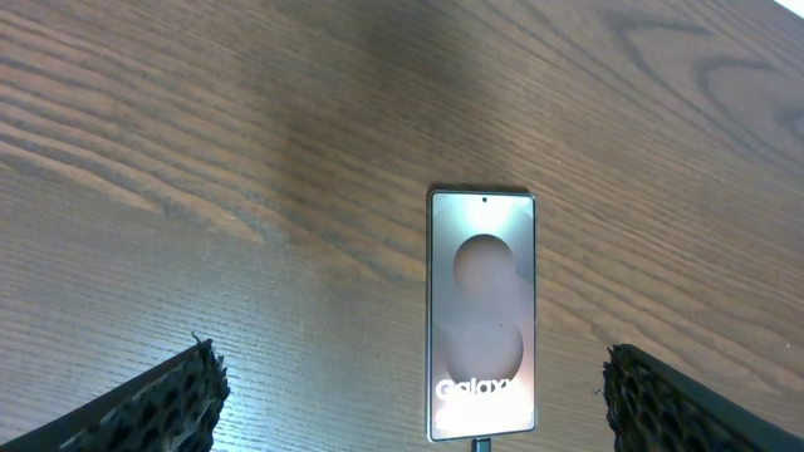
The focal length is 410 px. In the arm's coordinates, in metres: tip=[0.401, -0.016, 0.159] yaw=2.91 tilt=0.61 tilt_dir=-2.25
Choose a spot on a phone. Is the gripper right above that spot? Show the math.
Phone: at (481, 221)
Spot straight below the gripper: (325, 303)
Error right in the picture ≈ 0.101 m
Error up in the picture ≈ 0.053 m
Picture right, in the arm's axes = (cos(yaw), sin(yaw)) = (cos(2.91), sin(2.91)) = (-0.973, 0.230)
Picture up, in the arm's axes = (-sin(yaw), cos(yaw)) = (-0.230, -0.973)
Move = error right · picture right + error up · picture up = 0.101 · (-0.973, 0.230) + 0.053 · (-0.230, -0.973) = (-0.110, -0.028) m
Goal = tip + move = (0.401, -0.016) + (-0.110, -0.028) = (0.291, -0.044) m
Length of the move = √((-0.110)² + (-0.028)²) = 0.114 m
Lined up (within 0.02 m)? 0.114 ≥ 0.02, so no
